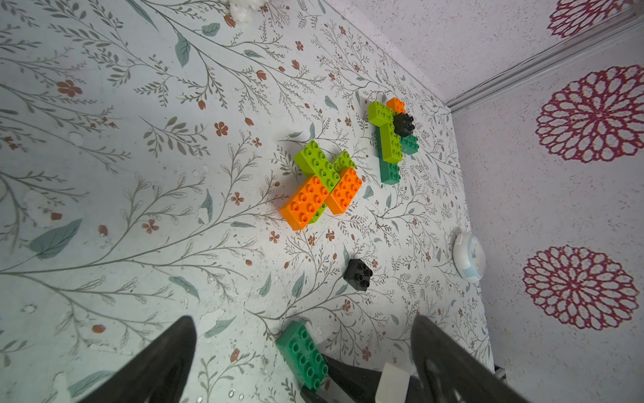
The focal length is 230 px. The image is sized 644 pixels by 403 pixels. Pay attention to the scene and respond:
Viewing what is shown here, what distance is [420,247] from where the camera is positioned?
472mm

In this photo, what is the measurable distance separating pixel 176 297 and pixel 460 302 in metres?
0.594

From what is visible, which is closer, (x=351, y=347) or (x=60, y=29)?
(x=60, y=29)

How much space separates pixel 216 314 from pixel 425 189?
1.635ft

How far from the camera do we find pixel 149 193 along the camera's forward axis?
0.692ft

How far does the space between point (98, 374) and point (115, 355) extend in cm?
1.4

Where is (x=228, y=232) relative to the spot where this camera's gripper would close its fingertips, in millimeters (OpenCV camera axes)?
(-85, -17, 150)

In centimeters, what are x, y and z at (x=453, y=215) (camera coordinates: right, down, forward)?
(39.5, 3.9, 60.1)

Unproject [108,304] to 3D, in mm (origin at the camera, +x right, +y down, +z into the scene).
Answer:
(-158, 79, 180)

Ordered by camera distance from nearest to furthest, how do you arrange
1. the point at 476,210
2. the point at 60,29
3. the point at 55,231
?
the point at 55,231
the point at 60,29
the point at 476,210

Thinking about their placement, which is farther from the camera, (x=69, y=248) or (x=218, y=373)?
(x=218, y=373)

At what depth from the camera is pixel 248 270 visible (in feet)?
0.823

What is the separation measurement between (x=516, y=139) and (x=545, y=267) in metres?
0.332

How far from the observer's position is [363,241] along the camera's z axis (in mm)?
370

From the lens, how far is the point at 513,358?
0.592 metres

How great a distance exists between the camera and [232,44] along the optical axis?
294 mm

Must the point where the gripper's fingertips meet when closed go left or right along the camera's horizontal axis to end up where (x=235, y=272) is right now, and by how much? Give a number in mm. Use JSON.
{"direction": "left", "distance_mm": 76}

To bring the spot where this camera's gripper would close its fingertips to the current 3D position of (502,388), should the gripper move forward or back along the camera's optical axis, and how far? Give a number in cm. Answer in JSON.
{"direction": "back", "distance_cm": 3.7}

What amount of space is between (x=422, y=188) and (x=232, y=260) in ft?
1.501

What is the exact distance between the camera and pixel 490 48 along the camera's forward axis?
0.593m

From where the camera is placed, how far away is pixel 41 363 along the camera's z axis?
0.155 metres

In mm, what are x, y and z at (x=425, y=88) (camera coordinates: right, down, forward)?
(349, -303, 656)

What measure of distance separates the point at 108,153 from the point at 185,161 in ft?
0.199

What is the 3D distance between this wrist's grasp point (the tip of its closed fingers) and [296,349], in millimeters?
180

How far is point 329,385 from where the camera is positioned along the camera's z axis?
276 millimetres

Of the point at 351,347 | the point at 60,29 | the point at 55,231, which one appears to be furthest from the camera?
the point at 351,347
